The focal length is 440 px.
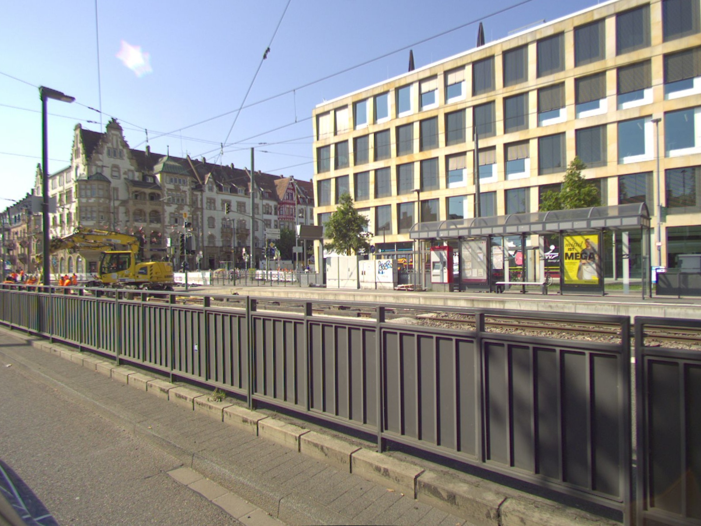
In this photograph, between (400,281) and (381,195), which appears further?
(381,195)

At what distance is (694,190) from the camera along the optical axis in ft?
91.1

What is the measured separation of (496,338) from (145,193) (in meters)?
75.5

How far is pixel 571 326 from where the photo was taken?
433 inches

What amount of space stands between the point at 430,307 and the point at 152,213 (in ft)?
238

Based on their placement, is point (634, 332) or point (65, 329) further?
point (634, 332)

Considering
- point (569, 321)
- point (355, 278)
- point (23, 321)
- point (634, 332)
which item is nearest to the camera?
point (23, 321)

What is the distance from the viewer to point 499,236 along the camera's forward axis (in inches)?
693

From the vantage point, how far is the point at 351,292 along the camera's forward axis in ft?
63.8

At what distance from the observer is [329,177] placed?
48729 millimetres

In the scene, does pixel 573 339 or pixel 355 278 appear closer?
pixel 573 339

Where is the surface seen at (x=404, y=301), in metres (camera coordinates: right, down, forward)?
(1.94, 1.35, 15.53)

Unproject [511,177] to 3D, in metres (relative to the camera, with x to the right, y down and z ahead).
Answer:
(13.18, -6.82, 35.64)

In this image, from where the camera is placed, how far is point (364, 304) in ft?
55.1

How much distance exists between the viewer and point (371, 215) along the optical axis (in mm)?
44905

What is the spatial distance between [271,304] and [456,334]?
10601mm

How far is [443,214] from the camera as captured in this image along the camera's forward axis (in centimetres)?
3946

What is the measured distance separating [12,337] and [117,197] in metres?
71.9

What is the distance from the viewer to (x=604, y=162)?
31.1 meters

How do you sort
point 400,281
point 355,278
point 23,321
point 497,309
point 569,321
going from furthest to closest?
point 355,278
point 400,281
point 497,309
point 569,321
point 23,321

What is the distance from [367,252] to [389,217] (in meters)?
6.74

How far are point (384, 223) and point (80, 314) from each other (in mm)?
38486

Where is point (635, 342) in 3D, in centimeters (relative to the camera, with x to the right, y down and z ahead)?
(566, 153, 862)
